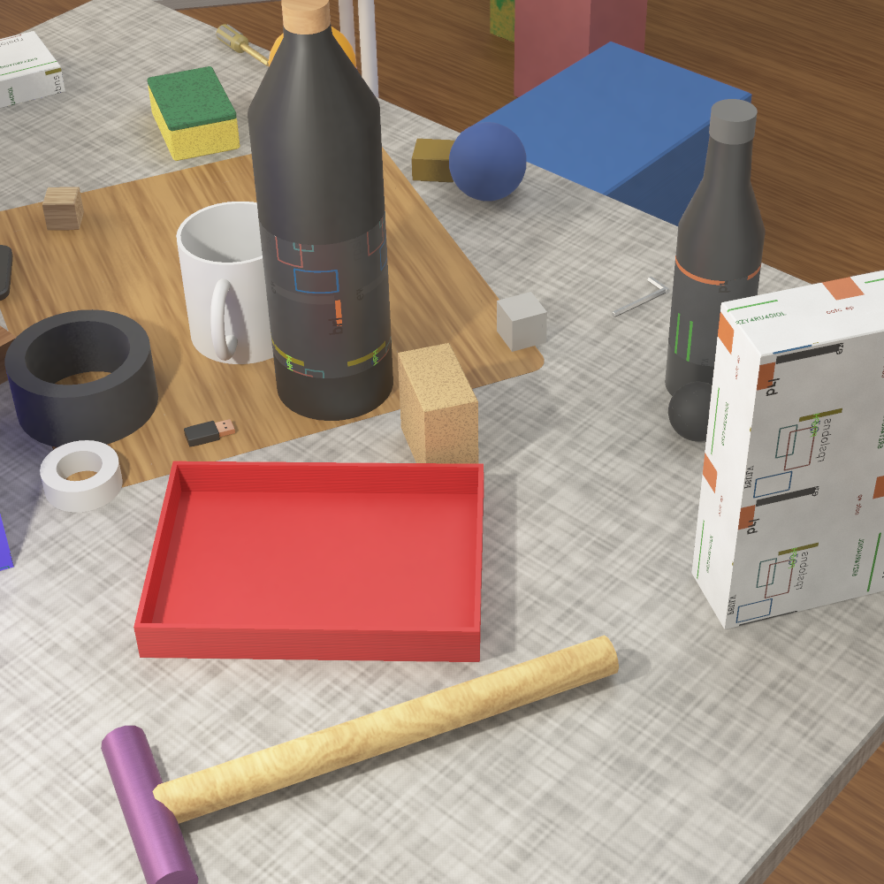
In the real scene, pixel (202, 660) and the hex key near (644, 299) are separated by 49 centimetres, point to point.
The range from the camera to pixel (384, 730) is 98 centimetres.
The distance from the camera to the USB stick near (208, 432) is 121 centimetres.
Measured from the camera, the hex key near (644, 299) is 133 centimetres away.
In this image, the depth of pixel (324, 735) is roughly 98 centimetres.
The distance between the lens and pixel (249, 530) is 114 centimetres.
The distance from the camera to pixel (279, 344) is 121 centimetres.
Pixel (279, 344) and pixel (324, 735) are 34 centimetres apart.
